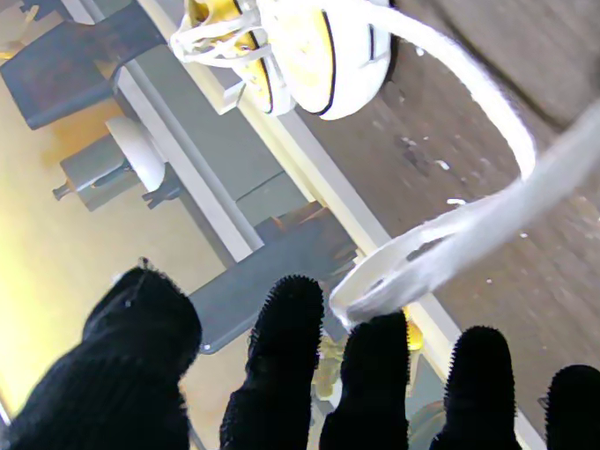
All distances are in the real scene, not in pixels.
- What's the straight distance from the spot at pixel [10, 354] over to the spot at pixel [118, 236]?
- 8.0 inches
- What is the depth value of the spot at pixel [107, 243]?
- 26.4 inches
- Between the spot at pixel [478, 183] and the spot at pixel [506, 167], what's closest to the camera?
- the spot at pixel [506, 167]
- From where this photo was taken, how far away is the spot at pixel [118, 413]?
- 2.5 inches
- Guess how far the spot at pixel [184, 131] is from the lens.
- 28.0 inches
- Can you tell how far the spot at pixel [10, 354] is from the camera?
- 25.3 inches
